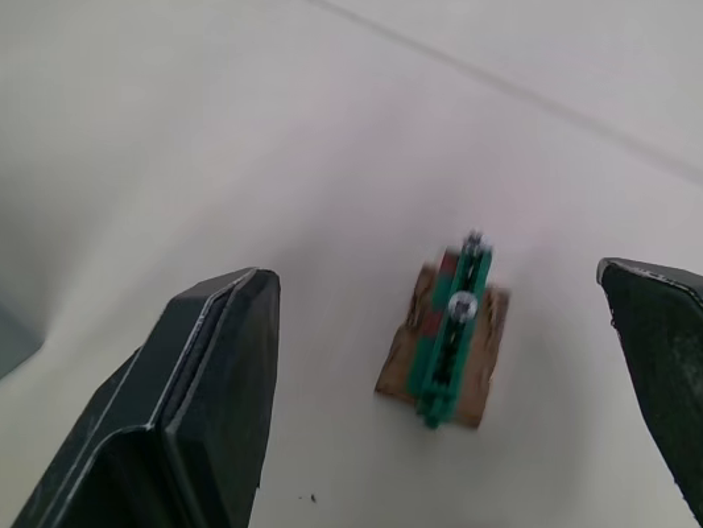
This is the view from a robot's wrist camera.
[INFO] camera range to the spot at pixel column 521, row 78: 0.198 metres
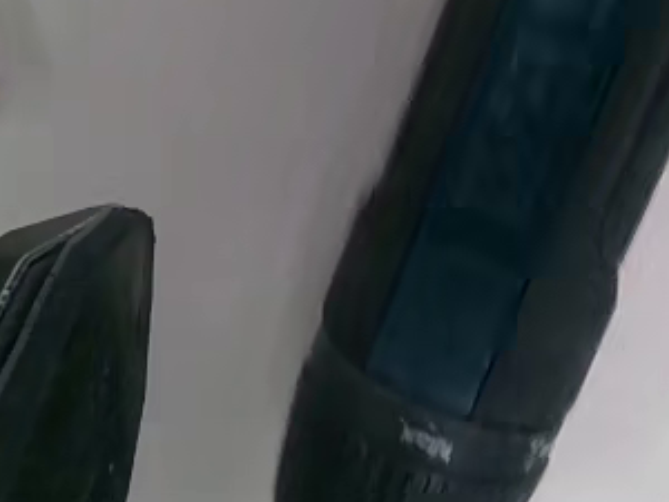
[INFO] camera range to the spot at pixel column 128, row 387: 0.092 metres
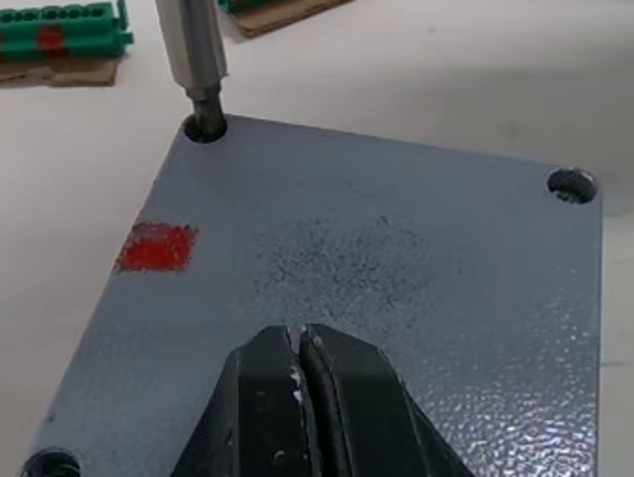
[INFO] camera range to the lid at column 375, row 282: 0.114 metres
